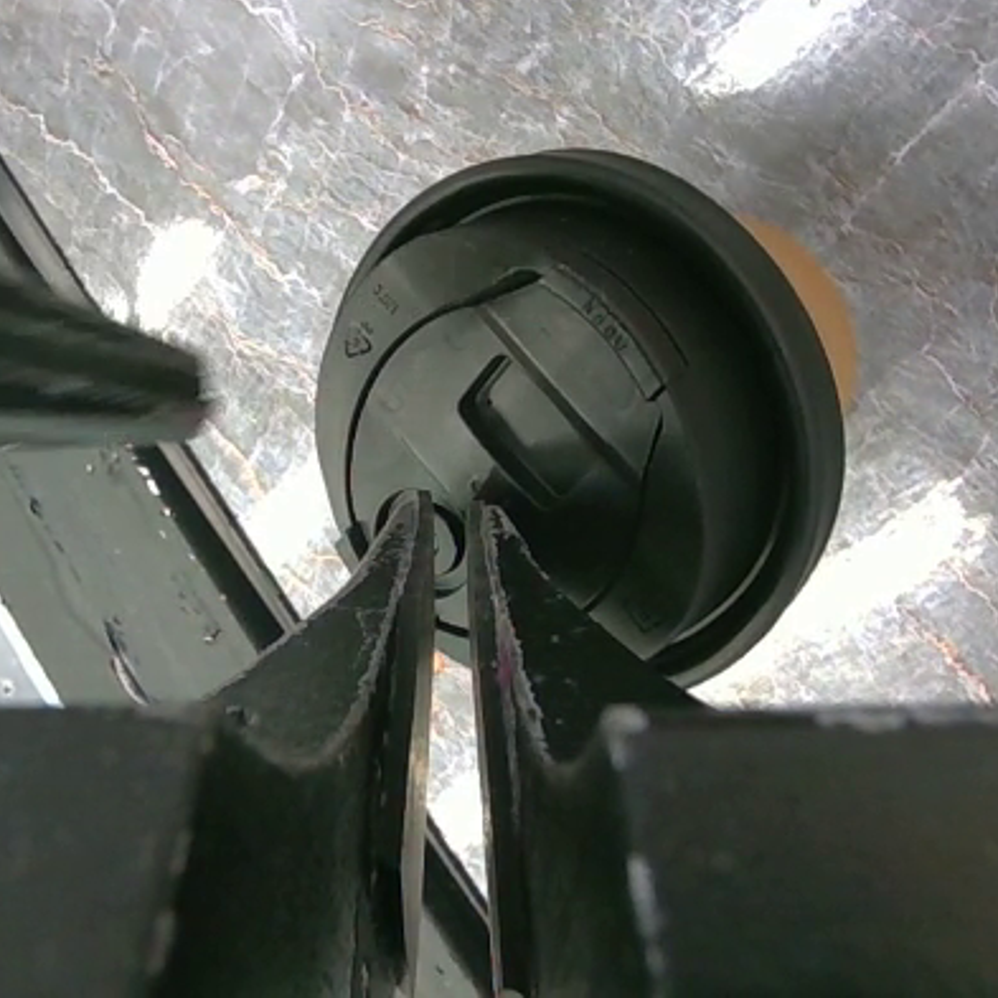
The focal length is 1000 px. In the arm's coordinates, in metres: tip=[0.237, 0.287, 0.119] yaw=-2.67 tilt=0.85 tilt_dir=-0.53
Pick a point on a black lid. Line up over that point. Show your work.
Black lid: at (567, 344)
Spot straight below the gripper: (452, 529)
Error right in the image ≈ 0.018 m
Error up in the image ≈ 0.029 m
Image right, in the arm's axes = (cos(yaw), sin(yaw)) = (cos(-2.67), sin(-2.67)) = (-0.891, -0.454)
Image up, in the arm's axes = (-sin(yaw), cos(yaw)) = (0.454, -0.891)
Move = error right × image right + error up × image up = 0.018 × (-0.891, -0.454) + 0.029 × (0.454, -0.891) = (-0.003, -0.034) m
Goal = tip + move = (0.237, 0.287) + (-0.003, -0.034) = (0.234, 0.253) m
Length of the move = √((-0.003)² + (-0.034)²) = 0.034 m
Lined up to begin with (within 0.02 m)? 0.034 ≥ 0.02, so no
